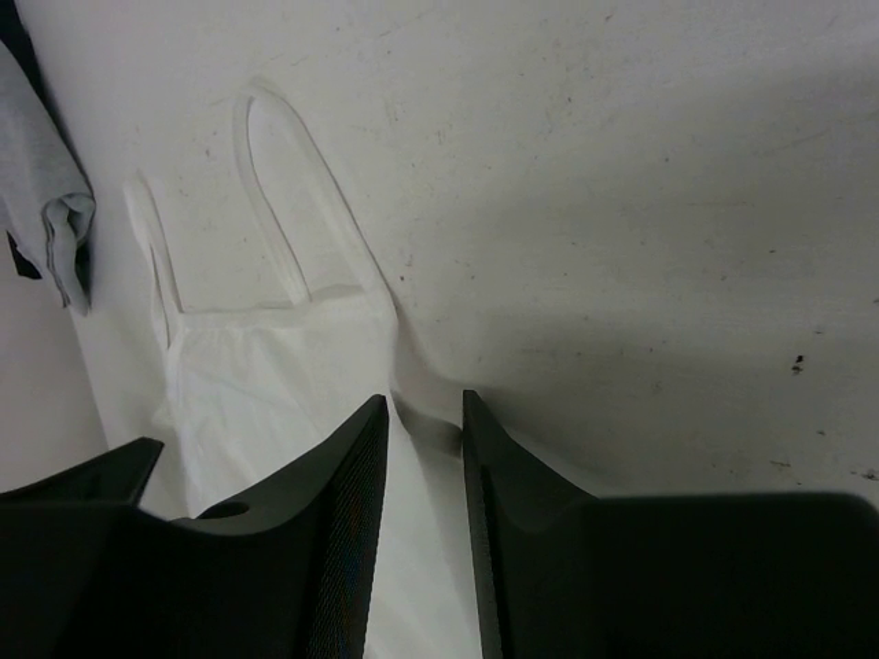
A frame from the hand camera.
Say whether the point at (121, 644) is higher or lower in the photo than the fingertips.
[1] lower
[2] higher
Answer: 1
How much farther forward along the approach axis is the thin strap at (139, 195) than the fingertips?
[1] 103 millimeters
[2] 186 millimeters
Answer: 2
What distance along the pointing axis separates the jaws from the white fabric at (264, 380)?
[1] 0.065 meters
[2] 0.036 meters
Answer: 1
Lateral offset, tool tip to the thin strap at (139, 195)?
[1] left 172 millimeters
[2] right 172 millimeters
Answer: 1
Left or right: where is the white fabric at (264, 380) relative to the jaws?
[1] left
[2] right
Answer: 1
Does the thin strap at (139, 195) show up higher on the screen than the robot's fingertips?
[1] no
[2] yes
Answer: 2
